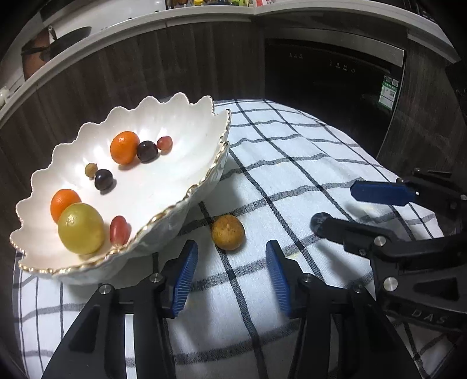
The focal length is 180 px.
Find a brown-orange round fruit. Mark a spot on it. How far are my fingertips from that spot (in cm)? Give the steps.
Where the fingertips would meet: at (231, 245), depth ~ 13.1 cm
Brown-orange round fruit: at (228, 232), depth ~ 12.6 cm
Ahead = object depth - fingertip depth = 12.6 - 13.1 = -0.5 cm
Right of the fingertips ~ -0.2 cm
Down from the fingertips ~ -1.1 cm
Distance = sqrt(ahead**2 + right**2 + down**2) = sqrt((-0.5)**2 + (-0.2)**2 + (-1.1)**2) = 1.2 cm
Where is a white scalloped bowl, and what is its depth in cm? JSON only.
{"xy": [174, 163], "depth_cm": 20.9}
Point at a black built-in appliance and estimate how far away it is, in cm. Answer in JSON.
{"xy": [335, 67], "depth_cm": 35.4}
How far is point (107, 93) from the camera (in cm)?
48.1
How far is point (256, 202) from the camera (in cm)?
16.8
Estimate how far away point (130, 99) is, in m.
0.55
